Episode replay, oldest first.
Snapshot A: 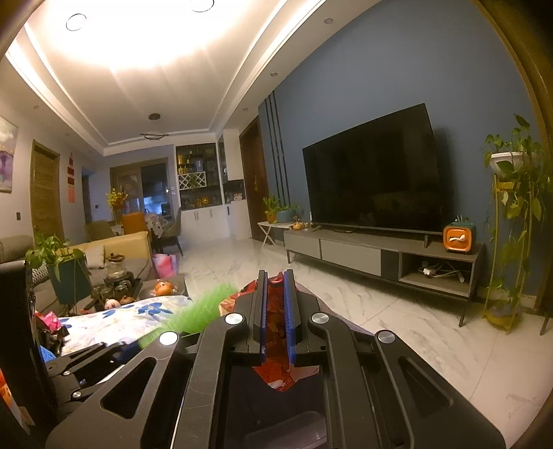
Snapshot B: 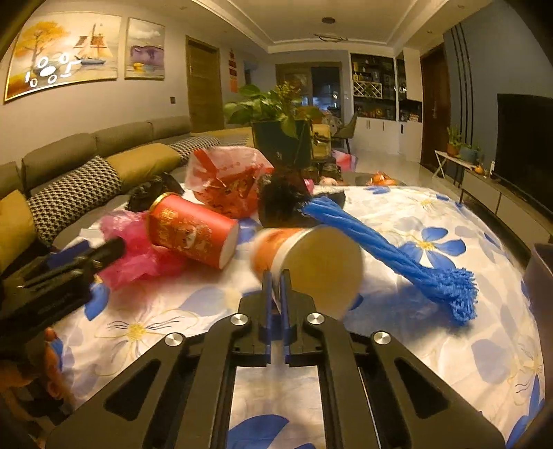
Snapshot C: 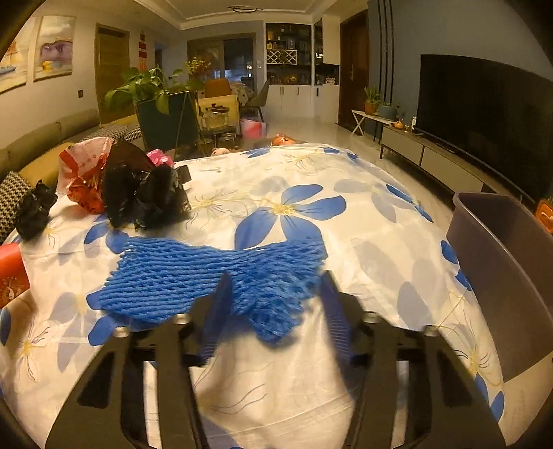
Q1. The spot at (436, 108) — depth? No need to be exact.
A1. about 1.3 metres

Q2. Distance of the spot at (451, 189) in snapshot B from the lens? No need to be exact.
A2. about 2.0 metres

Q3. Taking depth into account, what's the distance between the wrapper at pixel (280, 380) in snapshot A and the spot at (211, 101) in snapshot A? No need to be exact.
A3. about 4.0 metres

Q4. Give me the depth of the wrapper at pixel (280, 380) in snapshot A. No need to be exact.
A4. about 0.1 metres

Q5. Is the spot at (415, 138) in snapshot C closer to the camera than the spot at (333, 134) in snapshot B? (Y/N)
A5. Y

